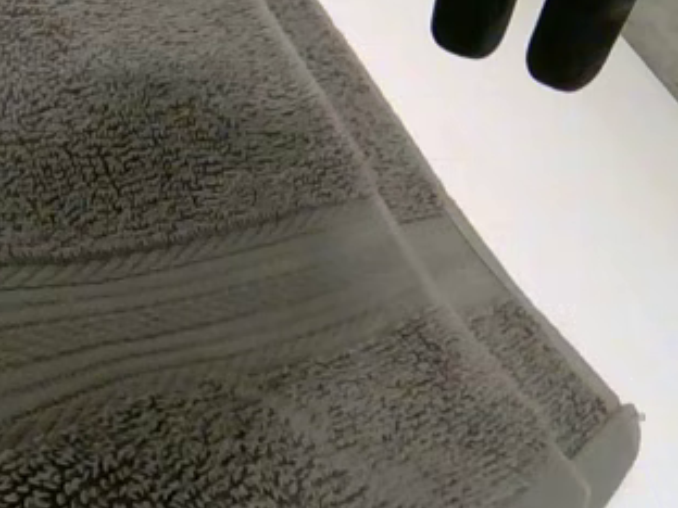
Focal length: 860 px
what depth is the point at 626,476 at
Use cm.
28.6 cm.
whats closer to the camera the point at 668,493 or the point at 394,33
The point at 668,493.
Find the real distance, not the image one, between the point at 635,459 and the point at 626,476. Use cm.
0.9 cm.
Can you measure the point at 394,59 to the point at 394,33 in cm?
2.2 cm.
